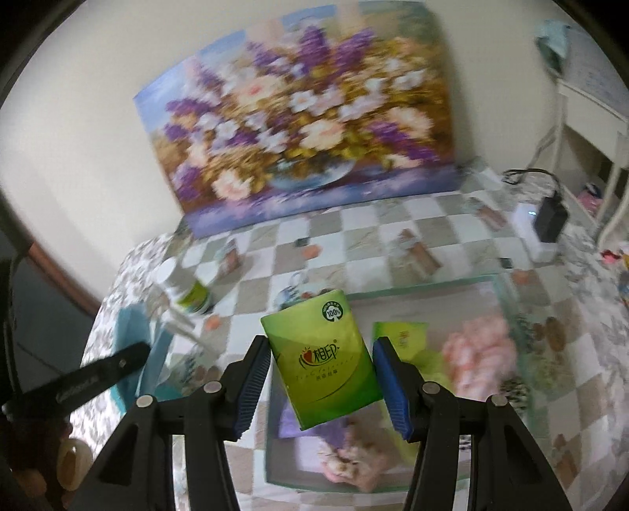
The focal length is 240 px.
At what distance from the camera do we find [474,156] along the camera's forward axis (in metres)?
0.429

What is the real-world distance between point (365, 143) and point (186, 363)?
1.591ft

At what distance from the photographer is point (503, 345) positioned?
0.606 ft

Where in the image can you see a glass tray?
(425, 283)

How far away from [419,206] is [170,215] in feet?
2.114

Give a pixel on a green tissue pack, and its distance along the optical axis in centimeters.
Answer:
(326,370), 11.2 centimeters

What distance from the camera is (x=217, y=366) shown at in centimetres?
32.1

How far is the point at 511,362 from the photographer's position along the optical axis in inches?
6.93

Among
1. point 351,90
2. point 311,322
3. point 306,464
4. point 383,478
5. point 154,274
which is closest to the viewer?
point 311,322

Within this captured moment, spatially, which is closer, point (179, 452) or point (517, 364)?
point (517, 364)

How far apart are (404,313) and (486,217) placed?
0.809 feet

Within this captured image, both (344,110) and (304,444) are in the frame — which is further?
(344,110)

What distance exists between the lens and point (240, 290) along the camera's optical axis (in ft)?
1.305

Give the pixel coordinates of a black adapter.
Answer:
[550,219]

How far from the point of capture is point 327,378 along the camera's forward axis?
111 millimetres

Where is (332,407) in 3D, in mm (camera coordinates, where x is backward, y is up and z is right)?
(-107, -64, 7)

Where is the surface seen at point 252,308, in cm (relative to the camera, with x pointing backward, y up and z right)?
(-36.9, -4.9, -10.4)

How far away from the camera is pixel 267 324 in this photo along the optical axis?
121 mm

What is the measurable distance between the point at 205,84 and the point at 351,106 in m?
0.275

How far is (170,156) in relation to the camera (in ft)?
1.302
